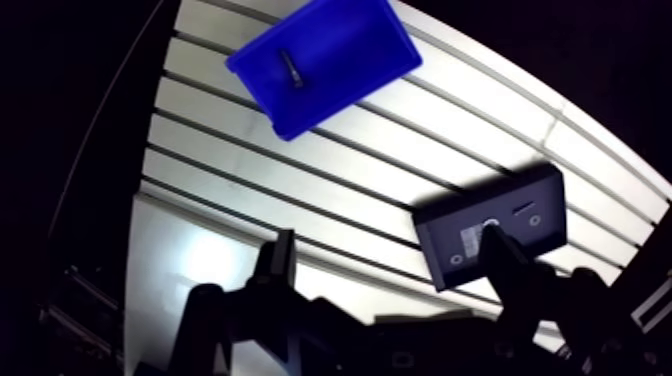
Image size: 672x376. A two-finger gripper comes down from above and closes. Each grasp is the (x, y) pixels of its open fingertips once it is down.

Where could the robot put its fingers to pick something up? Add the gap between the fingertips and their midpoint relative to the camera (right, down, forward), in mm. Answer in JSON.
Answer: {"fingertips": [[484, 181], [493, 222]], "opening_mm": 68, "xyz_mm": [218, 14, 467]}

